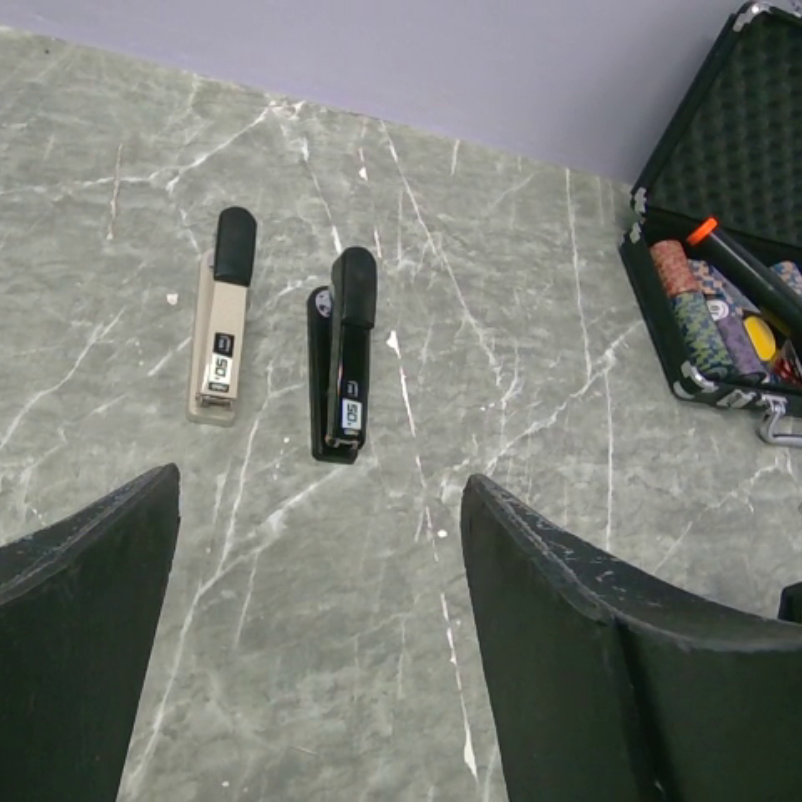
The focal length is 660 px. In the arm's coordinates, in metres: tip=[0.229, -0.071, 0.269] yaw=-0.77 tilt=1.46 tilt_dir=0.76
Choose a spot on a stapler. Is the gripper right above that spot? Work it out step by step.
Stapler: at (226, 268)
Going straight down, the gripper lands at: (158, 678)
Gap right in the image ≈ -0.005 m (measured in the arm's xy plane; from this camera angle, the point appears right of the landing spot)
Gap up in the image ≈ 0.249 m
Image right, in the arm's axes = (cos(yaw), sin(yaw)) = (cos(-0.77), sin(-0.77)) = (0.718, -0.696)
Image up, in the arm's axes = (-sin(yaw), cos(yaw)) = (0.696, 0.718)
Move = gap right × image right + gap up × image up = -0.005 × (0.718, -0.696) + 0.249 × (0.696, 0.718) = (0.170, 0.182) m
New position = tip + move = (0.229, -0.071) + (0.170, 0.182) = (0.399, 0.111) m
Distance to move = √(0.170² + 0.182²) = 0.249 m
Lined up (within 0.02 m)? 0.249 ≥ 0.02, so no
